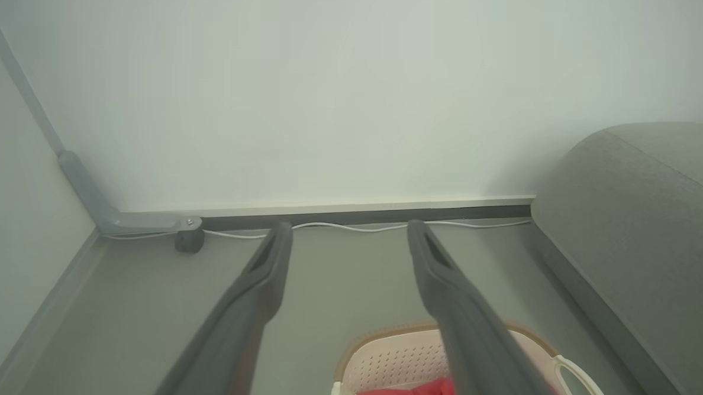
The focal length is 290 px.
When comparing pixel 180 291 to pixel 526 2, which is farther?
pixel 180 291

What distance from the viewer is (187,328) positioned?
1.689ft

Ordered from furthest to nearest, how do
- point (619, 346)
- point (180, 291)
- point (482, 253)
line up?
point (482, 253) → point (180, 291) → point (619, 346)

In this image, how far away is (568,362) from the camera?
330 millimetres

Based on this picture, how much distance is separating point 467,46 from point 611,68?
333mm

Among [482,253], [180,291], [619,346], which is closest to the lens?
[619,346]

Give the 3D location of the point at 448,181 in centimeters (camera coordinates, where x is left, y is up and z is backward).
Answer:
(-24.6, 3.9, -71.9)

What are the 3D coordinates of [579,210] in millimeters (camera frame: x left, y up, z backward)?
(-423, -24, -514)

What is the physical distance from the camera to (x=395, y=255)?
679 mm

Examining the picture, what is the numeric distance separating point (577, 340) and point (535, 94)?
0.502 meters

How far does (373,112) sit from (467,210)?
0.395 meters

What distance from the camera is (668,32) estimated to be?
1.740ft

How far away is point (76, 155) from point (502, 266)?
927 mm

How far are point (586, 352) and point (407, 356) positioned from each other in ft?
1.241

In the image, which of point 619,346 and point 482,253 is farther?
point 482,253

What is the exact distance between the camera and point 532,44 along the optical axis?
20.79 inches

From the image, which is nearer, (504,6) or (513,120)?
(504,6)

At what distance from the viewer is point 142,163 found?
0.590 m

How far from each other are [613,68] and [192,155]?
0.890 meters

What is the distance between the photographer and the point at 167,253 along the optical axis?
651mm

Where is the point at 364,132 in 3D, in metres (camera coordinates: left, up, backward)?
(-0.029, 0.136, -0.606)

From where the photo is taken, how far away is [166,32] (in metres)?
0.456

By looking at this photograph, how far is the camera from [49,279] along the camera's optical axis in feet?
1.570
